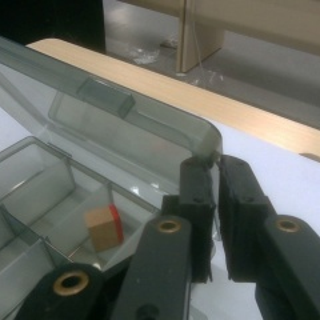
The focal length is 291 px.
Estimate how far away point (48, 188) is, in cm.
24.7
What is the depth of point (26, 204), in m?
0.232
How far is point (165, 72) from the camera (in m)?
1.862
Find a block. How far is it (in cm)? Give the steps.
Location: (104, 226)
Edges: (88, 232), (121, 224)
Apparent size = √((121 − 88)² + (232 − 224)²) = 34 px
Real size ≈ 2.3 cm
Distance = focal length × real size / apparent size = 291 × 2.3 / 34 = 19.7 cm
